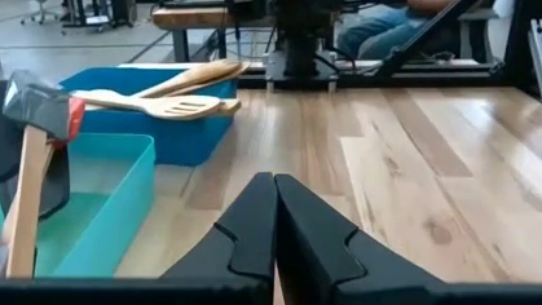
Q: From the spot at (242, 210), how far is the spot at (285, 104)? (in metres) Tell me briefly.
A: Measured point to point, the spot at (242, 210) and the spot at (285, 104) are 0.497m apart.
Q: From the spot at (399, 184), how far is the spot at (364, 145)? (in metres) Tell me briefly.
A: Measured point to point, the spot at (399, 184) and the spot at (364, 145) are 0.077m apart.
Q: From the spot at (468, 268), how far is the spot at (452, 259)? (in metres) Tell me briefly.
A: Measured point to point, the spot at (468, 268) and the spot at (452, 259) are 0.012m apart.
Q: Is the spot at (246, 127) nearer than 0.7m to the camera or not? (yes/no)
A: yes
